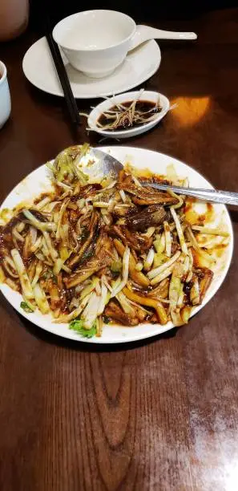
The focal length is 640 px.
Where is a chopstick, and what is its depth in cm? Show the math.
Location: (62, 77)
Endpoints: (46, 19), (77, 124)
Span in the image = √((77 − 46)² + (124 − 19)²) = 109 px
True span ≈ 12.6 cm
Depth = focal length × true span / span in the image = 640 × 12.6 / 109 = 74.0 cm
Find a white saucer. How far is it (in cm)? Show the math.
Location: (85, 84)
Endpoints: (24, 73), (157, 68)
Span in the image = √((157 − 24)² + (73 − 68)²) = 133 px
True span ≈ 16.3 cm
Depth = focal length × true span / span in the image = 640 × 16.3 / 133 = 78.4 cm
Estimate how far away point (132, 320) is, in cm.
54.9
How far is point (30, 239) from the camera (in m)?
0.601
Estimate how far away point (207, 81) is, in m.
0.787
